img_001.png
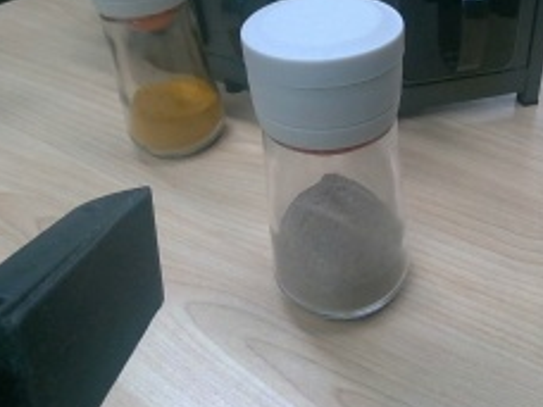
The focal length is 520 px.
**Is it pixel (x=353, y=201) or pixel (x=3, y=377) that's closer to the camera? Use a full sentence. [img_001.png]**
Of pixel (x=3, y=377) and pixel (x=353, y=201), the one nearer the lens is pixel (x=3, y=377).

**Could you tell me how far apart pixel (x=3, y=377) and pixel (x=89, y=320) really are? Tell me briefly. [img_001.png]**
Straight-line distance, pixel (x=3, y=377) to pixel (x=89, y=320): 0.014 metres.

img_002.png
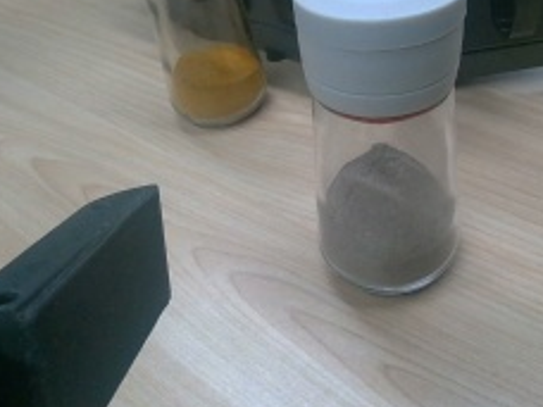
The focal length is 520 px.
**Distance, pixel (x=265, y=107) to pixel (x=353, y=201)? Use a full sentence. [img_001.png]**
A string stretched from pixel (x=265, y=107) to pixel (x=353, y=201) would measure 0.052 metres.

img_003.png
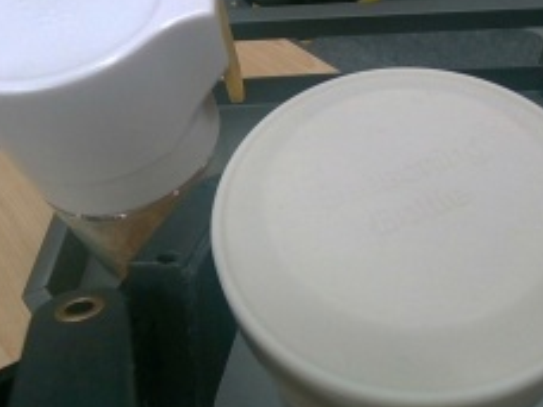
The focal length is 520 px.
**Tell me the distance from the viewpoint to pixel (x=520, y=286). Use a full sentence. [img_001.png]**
The distance between the lens and pixel (x=520, y=286) is 0.249 metres.

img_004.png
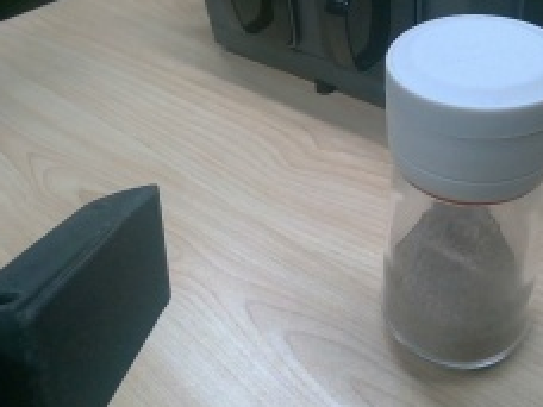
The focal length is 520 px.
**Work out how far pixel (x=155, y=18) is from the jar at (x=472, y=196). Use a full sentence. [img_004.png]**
The distance of pixel (x=155, y=18) from the jar at (x=472, y=196) is about 0.511 metres.

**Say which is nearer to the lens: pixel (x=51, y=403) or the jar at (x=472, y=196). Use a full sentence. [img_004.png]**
Looking at pixel (x=51, y=403) and the jar at (x=472, y=196), what sits nearer the lens is pixel (x=51, y=403).

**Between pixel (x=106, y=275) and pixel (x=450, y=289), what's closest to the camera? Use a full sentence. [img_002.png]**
Of pixel (x=450, y=289) and pixel (x=106, y=275), the one nearer the lens is pixel (x=106, y=275).

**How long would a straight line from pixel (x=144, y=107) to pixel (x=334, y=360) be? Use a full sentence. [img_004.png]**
Going straight from pixel (x=144, y=107) to pixel (x=334, y=360) covers 0.283 metres.

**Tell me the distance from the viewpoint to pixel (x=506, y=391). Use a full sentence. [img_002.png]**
The depth of pixel (x=506, y=391) is 0.200 metres.

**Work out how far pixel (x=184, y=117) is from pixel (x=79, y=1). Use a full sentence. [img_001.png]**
Pixel (x=79, y=1) lies at a distance from pixel (x=184, y=117) of about 0.412 metres.

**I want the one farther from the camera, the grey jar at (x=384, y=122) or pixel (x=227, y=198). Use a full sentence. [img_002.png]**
Looking at the grey jar at (x=384, y=122) and pixel (x=227, y=198), the one further back is pixel (x=227, y=198).

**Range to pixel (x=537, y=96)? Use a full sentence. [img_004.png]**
Pixel (x=537, y=96) is at a depth of 0.131 metres.

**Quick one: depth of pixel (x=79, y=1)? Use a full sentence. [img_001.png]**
Pixel (x=79, y=1) appears at a camera distance of 0.675 metres.

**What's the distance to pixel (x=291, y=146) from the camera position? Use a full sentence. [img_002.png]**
Measured from the camera, pixel (x=291, y=146) is 0.342 metres away.

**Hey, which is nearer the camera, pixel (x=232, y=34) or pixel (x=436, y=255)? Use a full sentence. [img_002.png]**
Depth-wise, of pixel (x=232, y=34) and pixel (x=436, y=255), the nearer is pixel (x=436, y=255).

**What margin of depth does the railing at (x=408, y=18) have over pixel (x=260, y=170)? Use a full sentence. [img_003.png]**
Taking pixel (x=260, y=170) as the reference, the railing at (x=408, y=18) is farther away by 0.176 metres.

